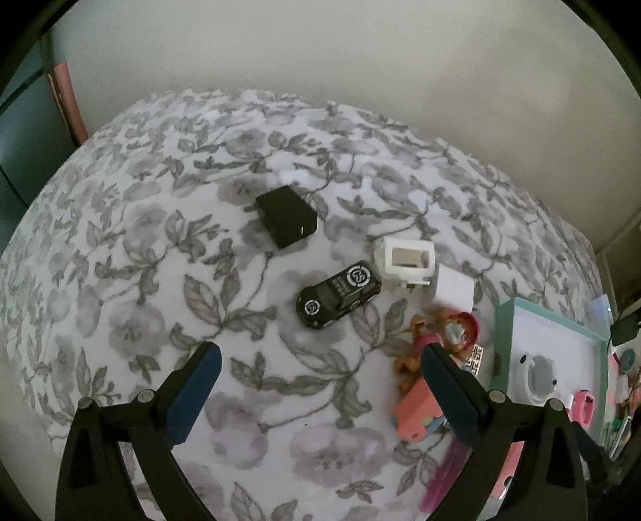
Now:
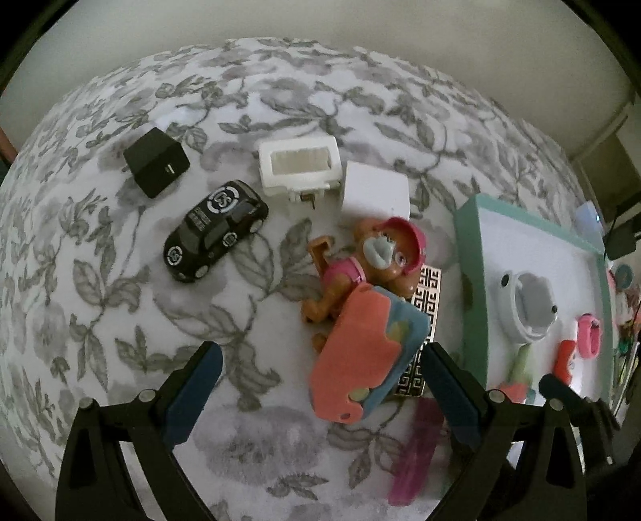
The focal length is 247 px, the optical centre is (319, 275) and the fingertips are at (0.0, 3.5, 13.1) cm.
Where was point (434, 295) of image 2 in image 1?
[477, 364]
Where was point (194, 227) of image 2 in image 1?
[336, 292]
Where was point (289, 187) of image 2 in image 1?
[402, 277]
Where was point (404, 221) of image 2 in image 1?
[470, 314]
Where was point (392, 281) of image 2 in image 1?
[457, 353]
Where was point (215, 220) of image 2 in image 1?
[352, 290]
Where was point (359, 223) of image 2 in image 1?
[441, 311]
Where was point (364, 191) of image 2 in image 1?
[448, 290]
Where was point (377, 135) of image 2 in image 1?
[453, 237]
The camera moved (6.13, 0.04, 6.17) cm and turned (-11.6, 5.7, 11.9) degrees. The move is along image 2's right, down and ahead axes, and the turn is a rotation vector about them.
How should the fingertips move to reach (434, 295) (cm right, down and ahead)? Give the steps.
Match in image 1: (477, 364)
Lens distortion: too large to triangulate
Depth ≈ 13.5 cm
Right of the camera ≈ 6.9 cm
Down from the camera ≈ 1.2 cm
Offset = (right, down, depth) − fingertips = (6.9, 1.2, 13.5) − (0.0, 3.5, 13.1) = (6.9, -2.3, 0.4) cm
Would closing now pinch that exact spot? no
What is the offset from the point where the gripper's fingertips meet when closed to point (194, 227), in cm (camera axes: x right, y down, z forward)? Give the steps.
Match in image 1: (336, 292)
Lens distortion: too large to triangulate
Depth ≈ 12.1 cm
Right of the camera ≈ -6.9 cm
Down from the camera ≈ -2.6 cm
Offset = (right, down, depth) − fingertips = (-6.9, -2.6, 12.1) − (0.0, 3.5, 13.1) = (-6.9, -6.1, -1.0) cm
Would closing now pinch that exact spot? no
